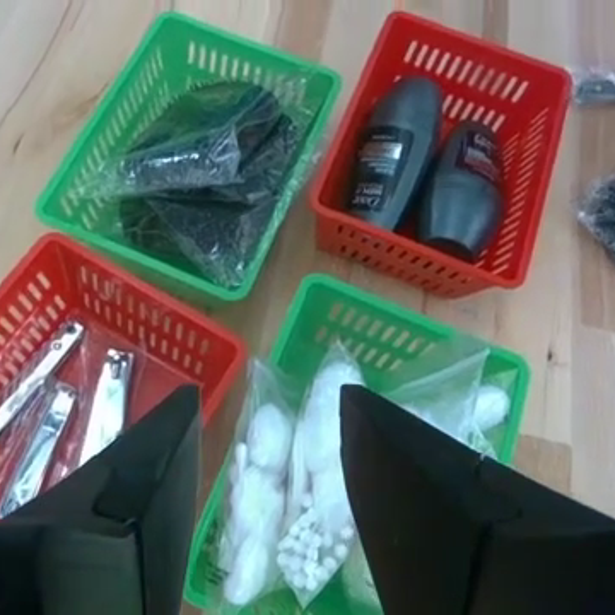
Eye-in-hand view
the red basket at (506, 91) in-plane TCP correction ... Right 16 cm and up 7 cm
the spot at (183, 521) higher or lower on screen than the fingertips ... Lower
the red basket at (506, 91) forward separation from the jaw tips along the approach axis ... 27 cm
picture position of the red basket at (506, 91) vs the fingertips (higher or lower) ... Higher
